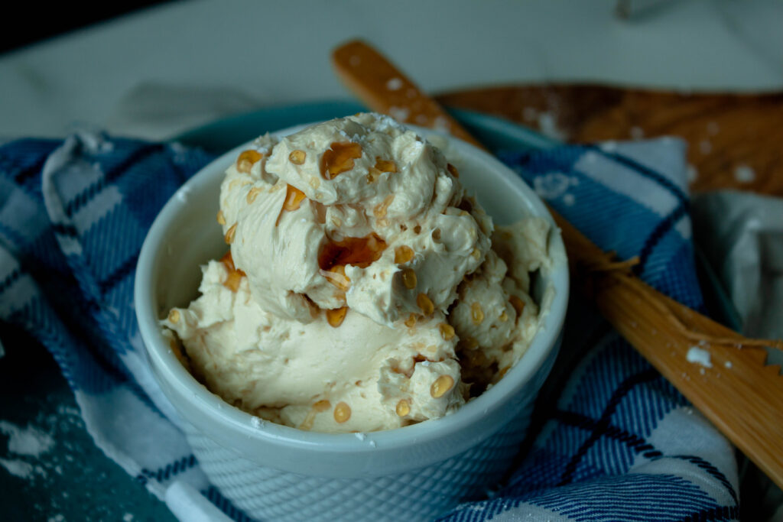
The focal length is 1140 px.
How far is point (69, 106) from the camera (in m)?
0.470
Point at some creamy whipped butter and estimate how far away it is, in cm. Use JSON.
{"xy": [359, 283], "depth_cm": 23.4}
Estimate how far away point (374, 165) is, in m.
0.242
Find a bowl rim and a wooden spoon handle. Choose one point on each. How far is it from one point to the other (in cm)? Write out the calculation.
Bowl rim: pixel (319, 438), depth ≈ 23.8 cm
Wooden spoon handle: pixel (391, 90), depth ≈ 35.5 cm
Offset in the image plane ≈ 9.2 cm
Depth offset = 35.5 - 23.8 = 11.7 cm
Straight-line distance = √(offset in the image plane² + depth offset²) = √(9.2² + 11.7²) = 14.9 cm
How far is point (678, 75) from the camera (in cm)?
48.5
